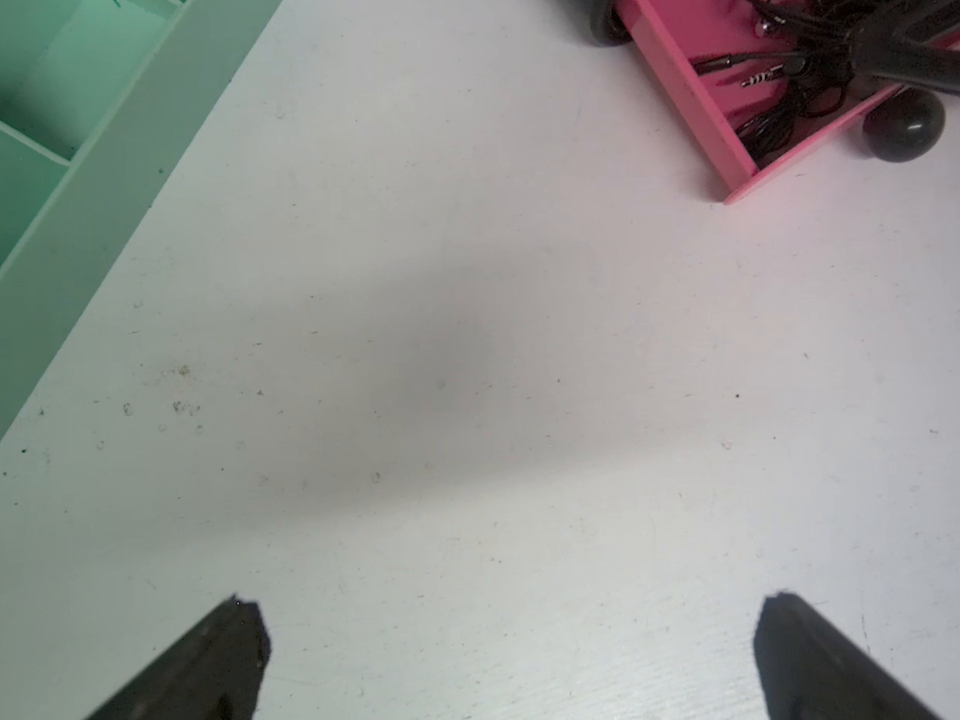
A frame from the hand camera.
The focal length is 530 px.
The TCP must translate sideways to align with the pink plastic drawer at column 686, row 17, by 3.5 inches to the right.
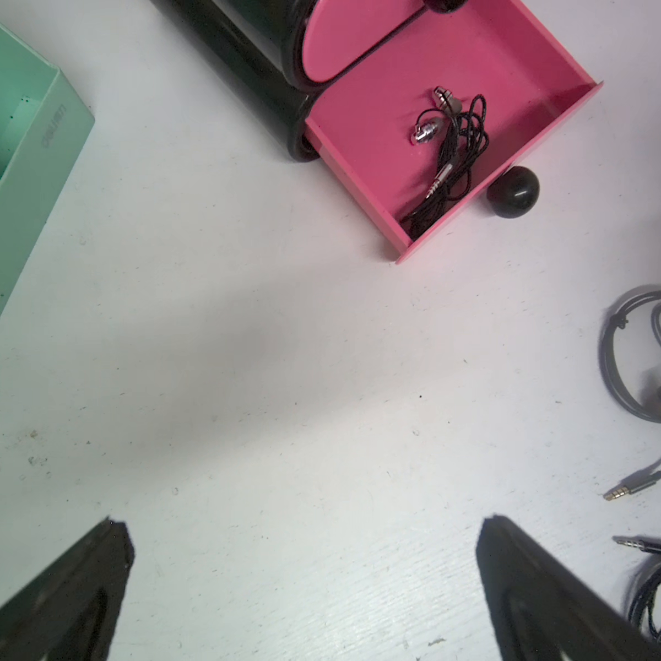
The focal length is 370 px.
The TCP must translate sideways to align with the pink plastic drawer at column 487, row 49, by 5.4 inches to the right.
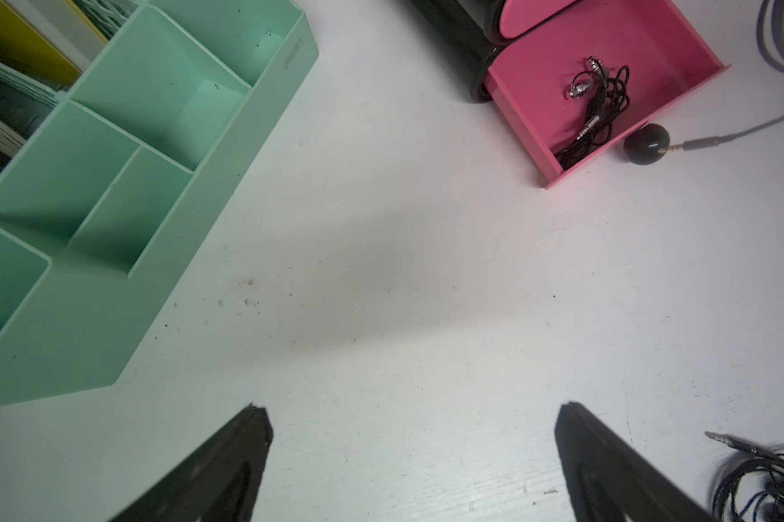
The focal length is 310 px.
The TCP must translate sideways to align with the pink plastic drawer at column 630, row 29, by 8.0 inches to the right.
